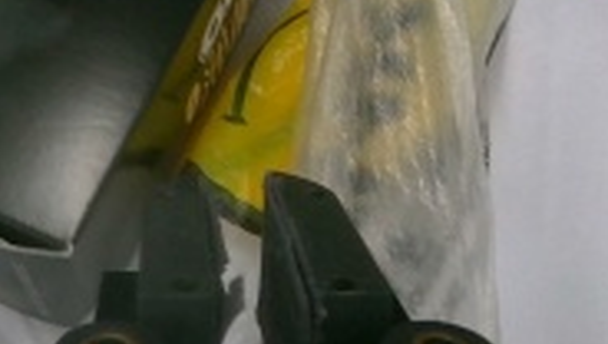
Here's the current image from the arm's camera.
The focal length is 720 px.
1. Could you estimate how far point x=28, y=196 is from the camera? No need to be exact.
124 mm
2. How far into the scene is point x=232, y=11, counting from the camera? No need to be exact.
176 mm
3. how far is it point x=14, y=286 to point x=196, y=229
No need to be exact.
74 mm
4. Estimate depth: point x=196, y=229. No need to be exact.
84 mm
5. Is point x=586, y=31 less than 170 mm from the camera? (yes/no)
No
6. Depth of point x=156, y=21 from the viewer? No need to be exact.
147 mm
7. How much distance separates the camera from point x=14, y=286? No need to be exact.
140 mm
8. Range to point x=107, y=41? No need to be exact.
142 mm
